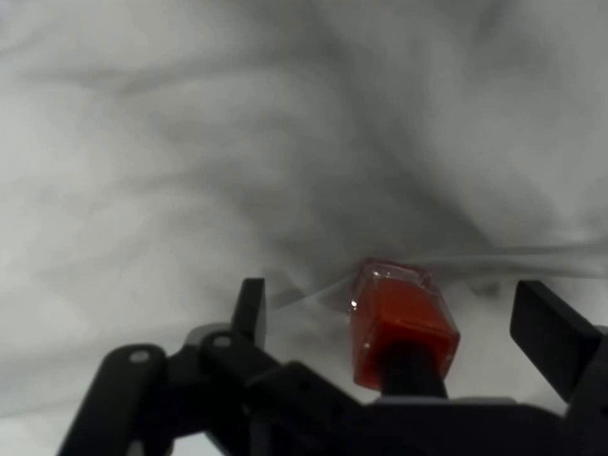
[INFO] shallower of the red nail polish bottle at pixel [405, 316] and the surface at [227, 164]: the red nail polish bottle at pixel [405, 316]
[INFO] the red nail polish bottle at pixel [405, 316] distance from the surface at [87, 272]: 12.4 cm
[INFO] the surface at [182, 337] to the surface at [78, 135] dist: 8.7 cm
[INFO] viewer distance to the surface at [126, 287]: 18.5 cm
[INFO] camera depth of the surface at [565, 396]: 13.2 cm
[INFO] farther one between the surface at [182, 337] and the surface at [316, 80]: the surface at [182, 337]
[INFO] true distance the surface at [126, 287] to the surface at [565, 396]: 15.6 cm
